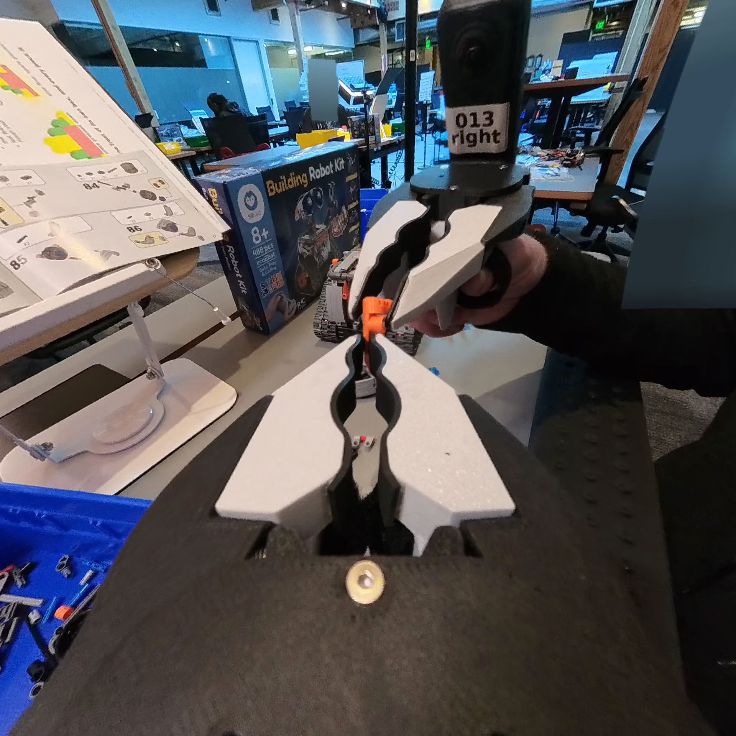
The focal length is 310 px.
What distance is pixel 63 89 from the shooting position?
328 mm

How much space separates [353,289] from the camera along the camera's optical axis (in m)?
0.154

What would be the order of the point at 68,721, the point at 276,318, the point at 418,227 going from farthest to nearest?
the point at 276,318 → the point at 418,227 → the point at 68,721

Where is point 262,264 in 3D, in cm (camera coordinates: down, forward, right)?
(-15.0, 44.9, -15.3)

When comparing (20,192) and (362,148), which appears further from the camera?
(362,148)

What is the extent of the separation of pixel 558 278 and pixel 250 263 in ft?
1.224

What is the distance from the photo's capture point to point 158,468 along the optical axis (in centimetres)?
33.3

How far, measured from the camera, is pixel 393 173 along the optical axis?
396.7cm

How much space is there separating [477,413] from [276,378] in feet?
1.232

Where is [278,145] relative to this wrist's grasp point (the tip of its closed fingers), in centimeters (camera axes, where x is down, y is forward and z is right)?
(-272.6, 365.9, -110.9)

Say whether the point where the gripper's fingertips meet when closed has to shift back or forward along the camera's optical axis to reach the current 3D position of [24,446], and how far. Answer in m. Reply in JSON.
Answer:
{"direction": "forward", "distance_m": 0.151}

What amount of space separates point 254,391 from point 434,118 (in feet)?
20.262

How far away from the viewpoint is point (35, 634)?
224 millimetres

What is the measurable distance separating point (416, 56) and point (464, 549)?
179.5 centimetres

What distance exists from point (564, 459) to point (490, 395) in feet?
0.364

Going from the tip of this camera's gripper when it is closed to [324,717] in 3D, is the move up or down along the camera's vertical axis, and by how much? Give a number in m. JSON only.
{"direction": "down", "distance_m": 0.058}

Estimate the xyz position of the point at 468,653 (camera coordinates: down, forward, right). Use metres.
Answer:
(0.039, 0.042, 0.014)

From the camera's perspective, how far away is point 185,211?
357mm

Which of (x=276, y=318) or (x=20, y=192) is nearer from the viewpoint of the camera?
(x=20, y=192)

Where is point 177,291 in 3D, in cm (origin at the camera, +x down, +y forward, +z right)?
(-58.3, 235.2, -145.0)

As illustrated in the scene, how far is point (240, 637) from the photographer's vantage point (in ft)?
0.142

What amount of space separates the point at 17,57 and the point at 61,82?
0.112 feet

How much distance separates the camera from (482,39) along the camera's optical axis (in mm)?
159

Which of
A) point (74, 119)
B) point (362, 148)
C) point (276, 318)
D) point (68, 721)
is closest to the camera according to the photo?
point (68, 721)

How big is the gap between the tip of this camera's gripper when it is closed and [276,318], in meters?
0.396

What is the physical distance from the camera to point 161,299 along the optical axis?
2303 mm

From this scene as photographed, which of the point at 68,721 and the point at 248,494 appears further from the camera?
the point at 248,494
